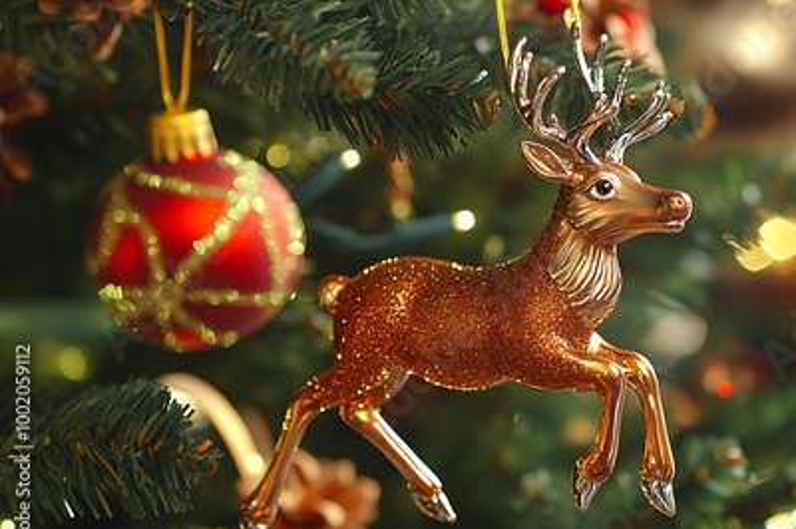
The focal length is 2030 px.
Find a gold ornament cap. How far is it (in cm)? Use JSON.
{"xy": [182, 136], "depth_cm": 56.1}
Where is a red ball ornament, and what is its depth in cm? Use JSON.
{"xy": [194, 241], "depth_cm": 54.6}
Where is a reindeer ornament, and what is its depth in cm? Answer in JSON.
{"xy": [506, 313], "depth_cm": 50.3}
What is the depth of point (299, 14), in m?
0.493
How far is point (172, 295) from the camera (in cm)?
54.6
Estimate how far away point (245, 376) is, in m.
0.704
